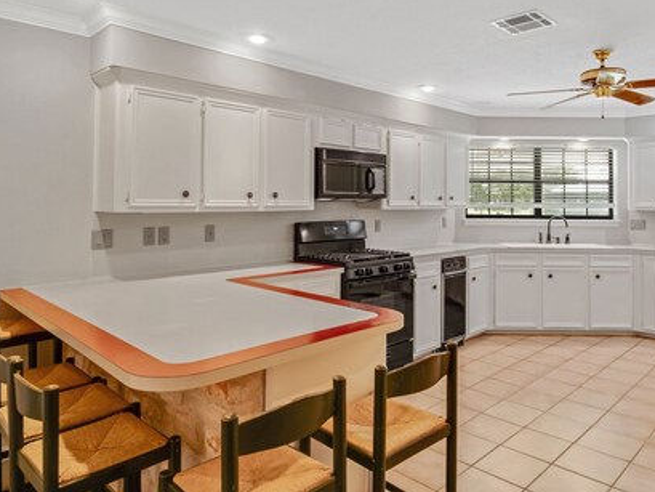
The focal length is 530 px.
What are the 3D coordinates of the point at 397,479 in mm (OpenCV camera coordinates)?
(373, 1206, 2767)

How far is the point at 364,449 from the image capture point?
1.70 m

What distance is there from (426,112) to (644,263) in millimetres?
2835

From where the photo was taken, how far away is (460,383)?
13.6 feet

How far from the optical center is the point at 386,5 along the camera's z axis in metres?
2.91

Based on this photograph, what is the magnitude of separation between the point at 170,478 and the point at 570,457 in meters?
2.34

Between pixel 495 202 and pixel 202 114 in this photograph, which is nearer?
pixel 202 114

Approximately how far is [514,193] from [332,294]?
10.8ft

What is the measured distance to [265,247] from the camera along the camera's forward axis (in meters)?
4.24

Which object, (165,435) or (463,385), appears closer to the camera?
(165,435)

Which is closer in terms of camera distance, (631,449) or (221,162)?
(631,449)

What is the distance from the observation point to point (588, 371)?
438 cm

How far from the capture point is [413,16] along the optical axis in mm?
3070

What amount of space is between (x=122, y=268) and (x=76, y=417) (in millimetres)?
1683

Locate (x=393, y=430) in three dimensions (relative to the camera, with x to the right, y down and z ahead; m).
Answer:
(0.23, 0.62, 1.81)

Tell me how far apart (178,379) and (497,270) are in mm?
4734

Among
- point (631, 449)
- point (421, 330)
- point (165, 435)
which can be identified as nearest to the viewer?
point (165, 435)

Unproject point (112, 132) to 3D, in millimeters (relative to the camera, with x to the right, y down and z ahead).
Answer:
(-1282, -693, 3286)

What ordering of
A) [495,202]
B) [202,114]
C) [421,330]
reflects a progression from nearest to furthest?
[202,114], [421,330], [495,202]

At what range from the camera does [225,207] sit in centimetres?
370

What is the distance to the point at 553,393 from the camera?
3.88m

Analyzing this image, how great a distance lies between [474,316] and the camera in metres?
5.44

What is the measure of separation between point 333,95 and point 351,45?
2.33 feet
